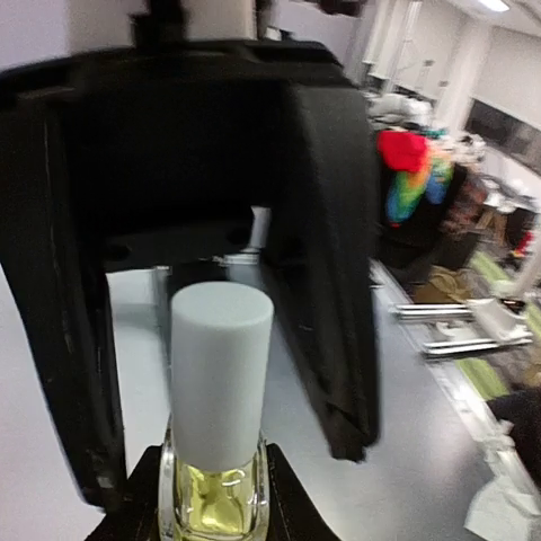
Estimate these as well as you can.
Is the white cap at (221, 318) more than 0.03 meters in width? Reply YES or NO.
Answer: NO
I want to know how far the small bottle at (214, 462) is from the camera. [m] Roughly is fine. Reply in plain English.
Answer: From the lens, the small bottle at (214, 462) is about 0.07 meters away.
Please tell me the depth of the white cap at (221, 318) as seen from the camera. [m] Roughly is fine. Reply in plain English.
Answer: The white cap at (221, 318) lies at roughly 0.06 meters from the camera.
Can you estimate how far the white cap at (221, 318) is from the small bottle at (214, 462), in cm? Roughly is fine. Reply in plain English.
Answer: The distance of the small bottle at (214, 462) from the white cap at (221, 318) is about 3 centimeters.
